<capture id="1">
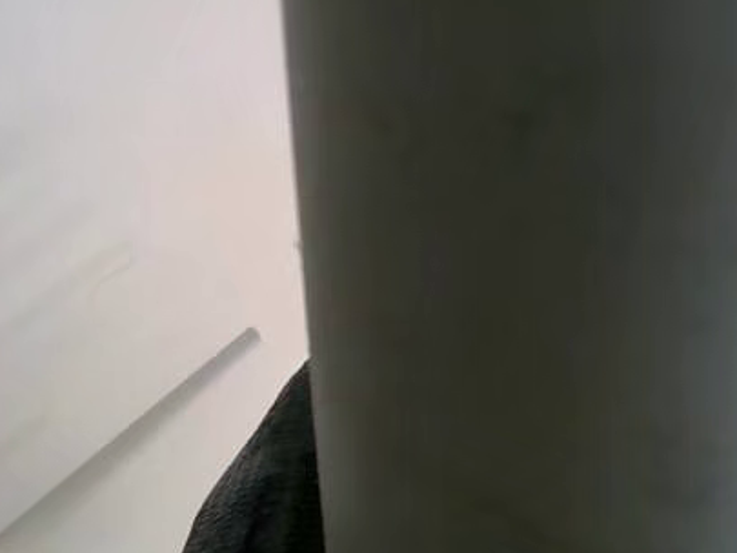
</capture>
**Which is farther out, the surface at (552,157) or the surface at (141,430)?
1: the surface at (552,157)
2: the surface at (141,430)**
2

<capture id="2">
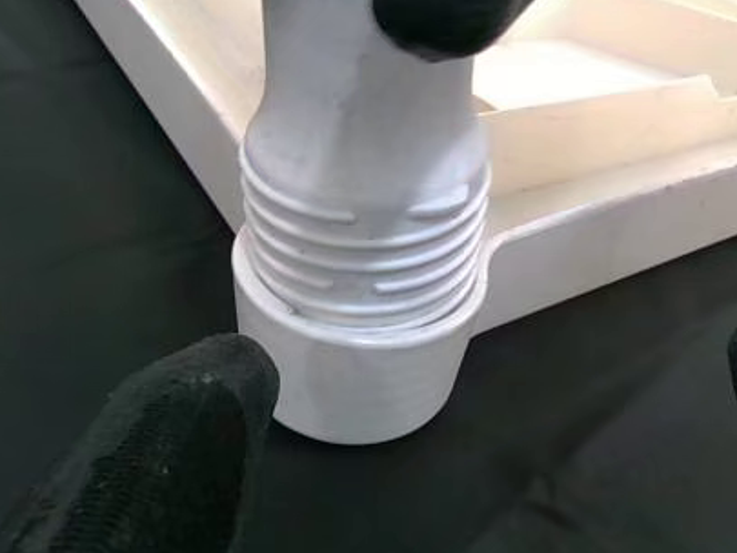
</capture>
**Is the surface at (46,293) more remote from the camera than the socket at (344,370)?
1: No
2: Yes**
2

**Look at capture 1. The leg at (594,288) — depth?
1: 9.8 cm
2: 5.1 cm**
2

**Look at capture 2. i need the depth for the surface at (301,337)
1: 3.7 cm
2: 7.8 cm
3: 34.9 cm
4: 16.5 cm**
4

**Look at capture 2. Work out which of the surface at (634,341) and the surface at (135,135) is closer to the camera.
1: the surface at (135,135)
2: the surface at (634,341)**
2

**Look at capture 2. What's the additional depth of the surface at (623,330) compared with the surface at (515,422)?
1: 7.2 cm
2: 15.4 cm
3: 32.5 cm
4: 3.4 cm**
4

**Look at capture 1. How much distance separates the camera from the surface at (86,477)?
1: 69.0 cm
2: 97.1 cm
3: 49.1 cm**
2

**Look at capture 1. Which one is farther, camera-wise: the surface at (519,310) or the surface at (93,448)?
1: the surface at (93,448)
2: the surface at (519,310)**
1

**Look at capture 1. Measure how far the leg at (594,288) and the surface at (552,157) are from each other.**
1.0 cm

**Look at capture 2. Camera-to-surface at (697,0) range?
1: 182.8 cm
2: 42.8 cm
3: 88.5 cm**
2

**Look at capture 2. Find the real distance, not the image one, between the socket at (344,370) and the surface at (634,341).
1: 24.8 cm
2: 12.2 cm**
2

